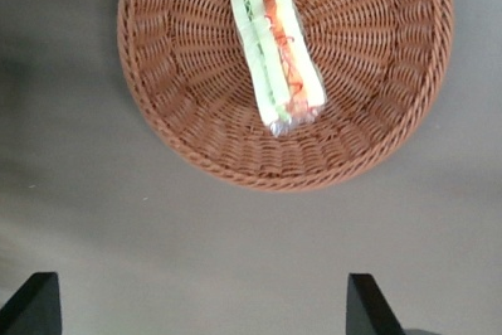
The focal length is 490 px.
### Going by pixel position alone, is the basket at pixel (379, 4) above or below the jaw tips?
In the image, the basket at pixel (379, 4) is above the jaw tips.

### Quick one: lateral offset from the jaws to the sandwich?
Looks like 1.6 inches right.

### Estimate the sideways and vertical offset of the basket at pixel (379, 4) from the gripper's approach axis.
Move 5.5 inches right and 4.4 inches up.

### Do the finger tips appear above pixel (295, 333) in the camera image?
Yes.

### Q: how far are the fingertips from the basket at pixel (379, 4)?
Something like 14.1 inches.

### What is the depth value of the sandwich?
15.6 inches or so.

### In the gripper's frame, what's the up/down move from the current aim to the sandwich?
Should be 2.9 inches up.

